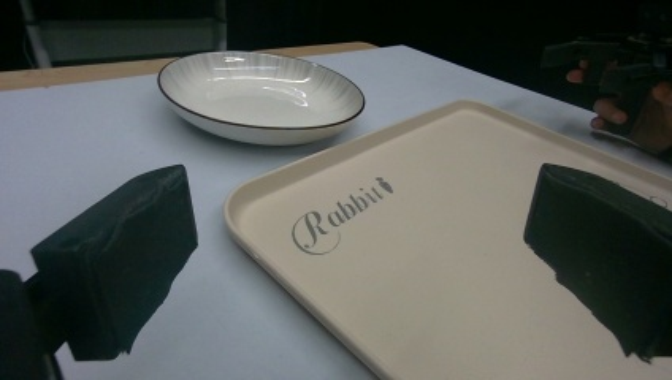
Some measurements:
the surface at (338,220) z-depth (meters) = 0.220
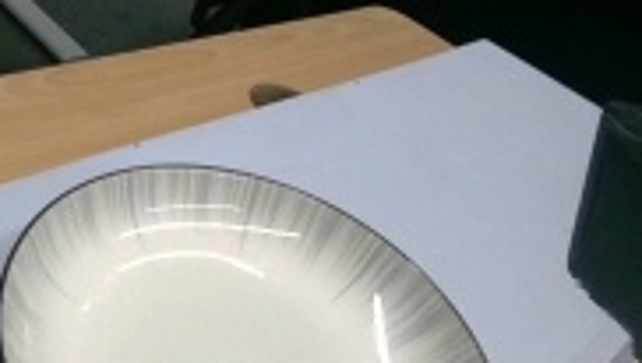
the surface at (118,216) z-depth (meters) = 0.300
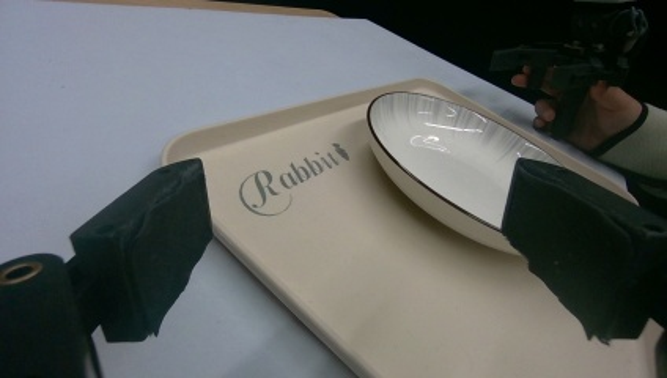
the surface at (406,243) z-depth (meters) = 0.194
